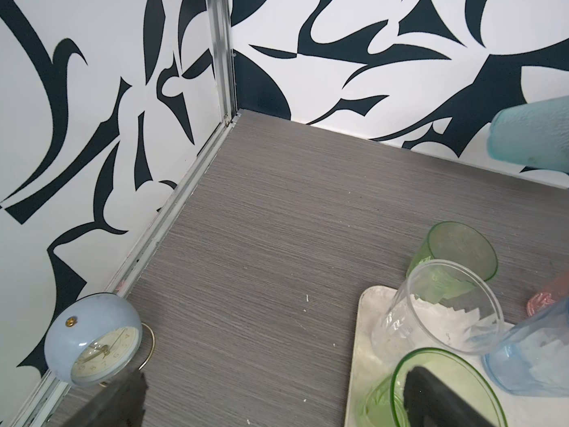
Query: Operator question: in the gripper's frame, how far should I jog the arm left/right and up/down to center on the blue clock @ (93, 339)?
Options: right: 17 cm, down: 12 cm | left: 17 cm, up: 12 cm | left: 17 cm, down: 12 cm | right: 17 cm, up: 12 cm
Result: left: 17 cm, down: 12 cm
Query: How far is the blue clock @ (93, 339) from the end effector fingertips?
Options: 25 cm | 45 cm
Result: 25 cm
